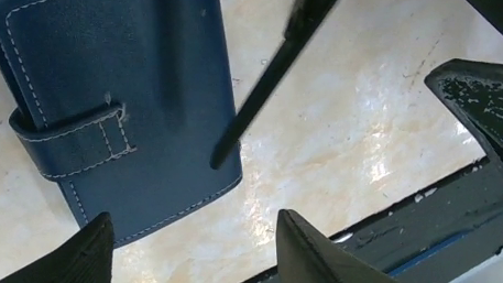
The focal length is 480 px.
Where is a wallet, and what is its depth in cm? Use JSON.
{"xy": [104, 35], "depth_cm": 14.5}
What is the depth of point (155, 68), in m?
0.159
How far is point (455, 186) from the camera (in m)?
0.316
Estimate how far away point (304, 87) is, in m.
0.218
